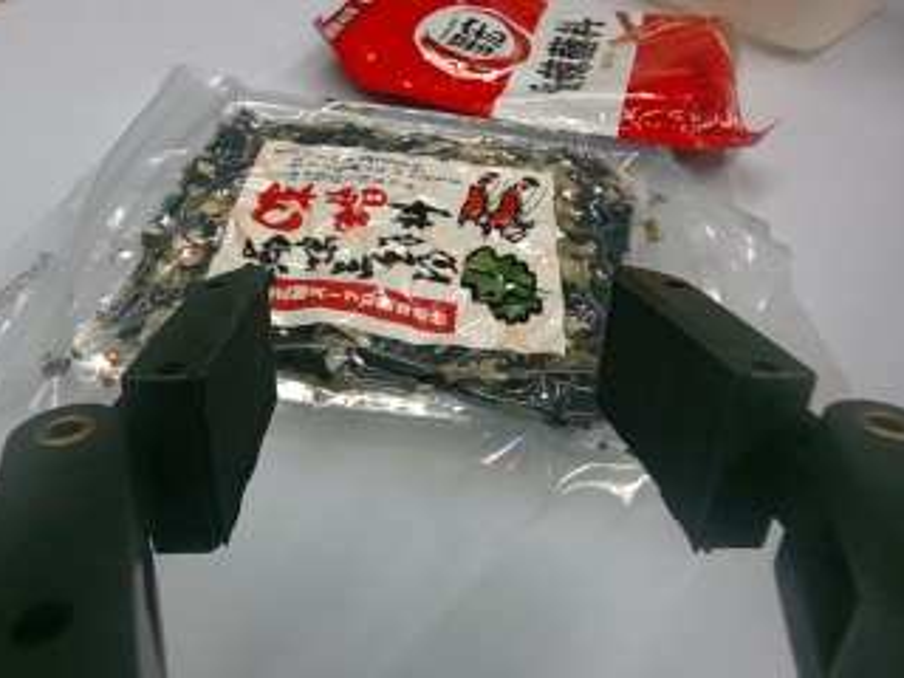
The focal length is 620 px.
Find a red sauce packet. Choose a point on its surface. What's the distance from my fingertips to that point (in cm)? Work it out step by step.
Where the fingertips would meet: pixel (427, 312), depth ≈ 10.8 cm
Red sauce packet: pixel (552, 63), depth ≈ 32.4 cm
Ahead = object depth - fingertip depth = 32.4 - 10.8 = 21.6 cm
Right of the fingertips ≈ 7.6 cm
Down from the fingertips ≈ -14.2 cm
Total distance = sqrt(ahead^2 + right^2 + down^2) = sqrt(21.6^2 + 7.6^2 + (-14.2)^2) = 26.9 cm
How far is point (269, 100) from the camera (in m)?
0.28
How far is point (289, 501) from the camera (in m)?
0.17
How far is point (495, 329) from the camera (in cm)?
19.2
